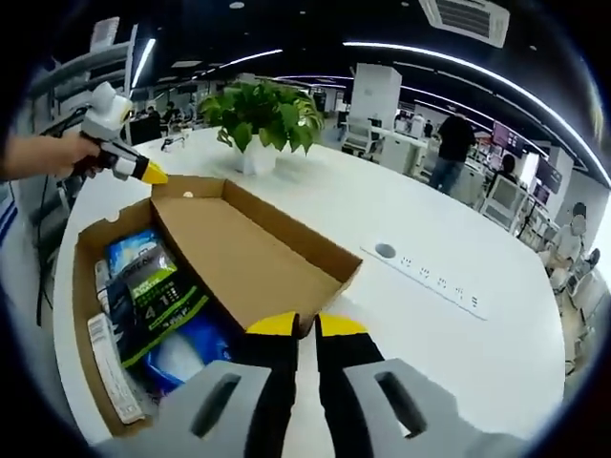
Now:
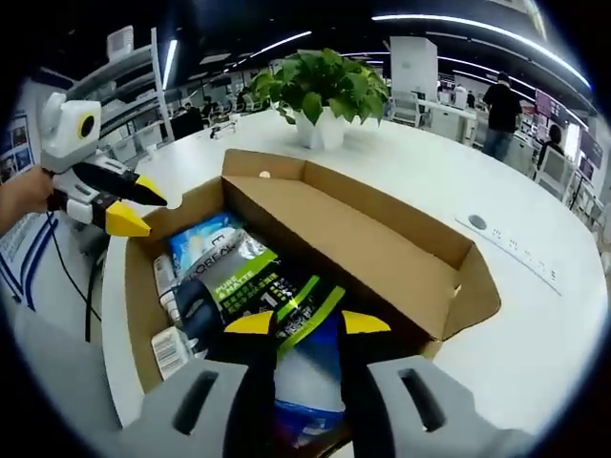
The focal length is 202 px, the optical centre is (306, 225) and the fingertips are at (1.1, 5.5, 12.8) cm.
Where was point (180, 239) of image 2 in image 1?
[116, 248]
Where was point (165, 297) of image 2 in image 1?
[101, 293]
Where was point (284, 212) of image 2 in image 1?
[184, 234]
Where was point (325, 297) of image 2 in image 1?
[197, 301]
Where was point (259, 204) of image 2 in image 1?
[167, 227]
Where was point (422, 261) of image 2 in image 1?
[302, 274]
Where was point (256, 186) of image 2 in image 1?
[173, 208]
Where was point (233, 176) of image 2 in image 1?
[159, 198]
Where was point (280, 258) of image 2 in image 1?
[178, 270]
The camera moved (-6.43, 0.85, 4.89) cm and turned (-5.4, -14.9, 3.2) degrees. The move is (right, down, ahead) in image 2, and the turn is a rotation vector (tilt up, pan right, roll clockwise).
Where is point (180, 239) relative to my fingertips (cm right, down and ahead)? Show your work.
Match in image 1: (116, 248)
Lens distortion: too large to triangulate
Depth ≈ 23.5 cm
Right of the camera ≈ -17.0 cm
Down from the camera ≈ 2.0 cm
Offset = (right, down, depth) - fingertips = (-17.0, 2.0, 23.5) - (1.1, 5.5, 12.8) = (-18.1, -3.5, 10.7) cm
If I closed now, would that point be between the fingertips? no
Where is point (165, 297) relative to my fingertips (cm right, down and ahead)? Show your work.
Match in image 1: (101, 293)
Lens distortion: too large to triangulate
Depth ≈ 17.5 cm
Right of the camera ≈ -15.7 cm
Down from the camera ≈ 8.1 cm
Offset = (right, down, depth) - fingertips = (-15.7, 8.1, 17.5) - (1.1, 5.5, 12.8) = (-16.8, 2.6, 4.7) cm
If I closed now, would that point be between the fingertips? no
